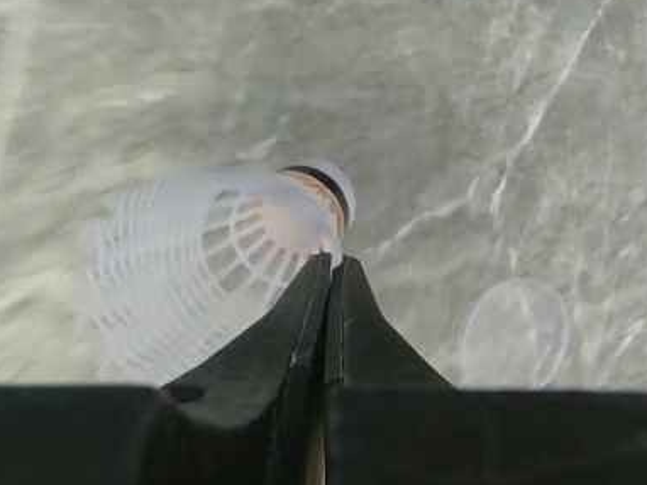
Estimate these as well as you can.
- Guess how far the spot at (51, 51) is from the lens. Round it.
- 23 centimeters
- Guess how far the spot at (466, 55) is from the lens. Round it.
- 30 centimeters
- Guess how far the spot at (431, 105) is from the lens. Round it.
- 30 centimeters
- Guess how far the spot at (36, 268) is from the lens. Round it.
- 25 centimeters
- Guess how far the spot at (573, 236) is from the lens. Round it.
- 35 centimeters
